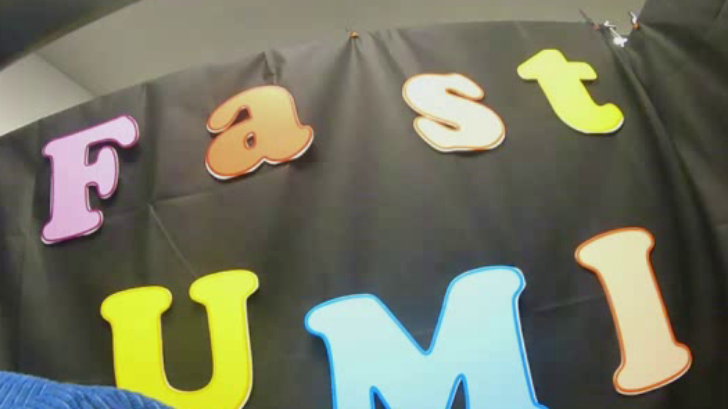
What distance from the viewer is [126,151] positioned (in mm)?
901

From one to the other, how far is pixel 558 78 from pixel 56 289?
3.996ft

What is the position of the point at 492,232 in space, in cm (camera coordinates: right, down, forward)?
(22.4, 4.4, 74.5)

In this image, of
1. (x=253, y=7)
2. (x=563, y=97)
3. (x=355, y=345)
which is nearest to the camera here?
(x=355, y=345)

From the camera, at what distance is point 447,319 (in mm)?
674

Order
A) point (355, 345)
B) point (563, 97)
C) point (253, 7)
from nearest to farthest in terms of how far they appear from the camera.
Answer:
point (355, 345) → point (563, 97) → point (253, 7)

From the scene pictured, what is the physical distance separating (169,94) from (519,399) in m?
1.007

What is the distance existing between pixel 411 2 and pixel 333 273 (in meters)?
2.276

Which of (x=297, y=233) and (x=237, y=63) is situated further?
(x=237, y=63)

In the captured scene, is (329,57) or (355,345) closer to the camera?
(355,345)

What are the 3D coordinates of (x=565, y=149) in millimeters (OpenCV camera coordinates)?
(402, -140, 812)

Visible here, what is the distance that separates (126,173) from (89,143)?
16.5cm

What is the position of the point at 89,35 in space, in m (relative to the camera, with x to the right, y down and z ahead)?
(-1.400, -1.186, 2.006)

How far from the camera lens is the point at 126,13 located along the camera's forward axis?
6.453 ft

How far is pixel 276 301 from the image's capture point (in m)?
0.722

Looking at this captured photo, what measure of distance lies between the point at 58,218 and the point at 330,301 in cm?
65.4

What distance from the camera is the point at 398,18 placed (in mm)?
2513

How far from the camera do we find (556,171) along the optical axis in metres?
0.790

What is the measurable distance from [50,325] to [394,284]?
0.701 m

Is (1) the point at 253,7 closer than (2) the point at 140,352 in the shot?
No

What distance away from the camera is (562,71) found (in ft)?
2.987

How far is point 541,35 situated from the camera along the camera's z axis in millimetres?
980

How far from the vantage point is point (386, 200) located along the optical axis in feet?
2.615
